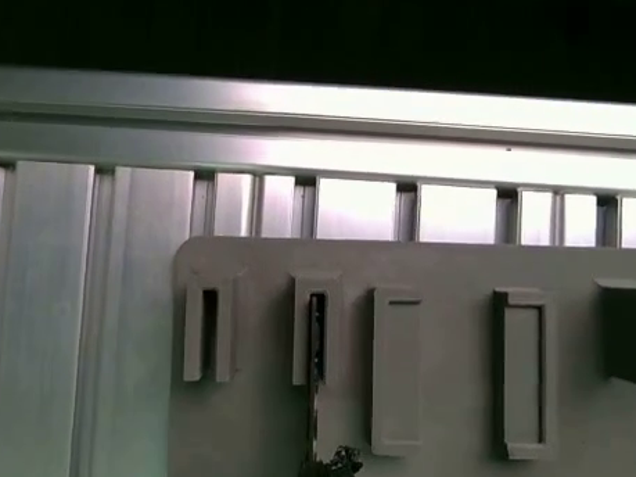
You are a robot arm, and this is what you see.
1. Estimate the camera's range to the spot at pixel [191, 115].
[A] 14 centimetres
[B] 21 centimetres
B
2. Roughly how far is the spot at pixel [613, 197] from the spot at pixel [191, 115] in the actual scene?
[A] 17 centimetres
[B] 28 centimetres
A
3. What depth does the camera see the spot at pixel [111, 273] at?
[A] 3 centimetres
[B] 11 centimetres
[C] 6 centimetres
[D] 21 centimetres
D
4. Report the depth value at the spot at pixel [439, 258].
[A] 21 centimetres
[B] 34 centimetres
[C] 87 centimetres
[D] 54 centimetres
A
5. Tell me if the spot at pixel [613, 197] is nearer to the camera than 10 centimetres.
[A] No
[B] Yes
A
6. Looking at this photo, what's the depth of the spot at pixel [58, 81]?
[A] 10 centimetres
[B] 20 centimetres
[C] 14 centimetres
B
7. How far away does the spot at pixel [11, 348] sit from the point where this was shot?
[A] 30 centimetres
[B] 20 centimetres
B
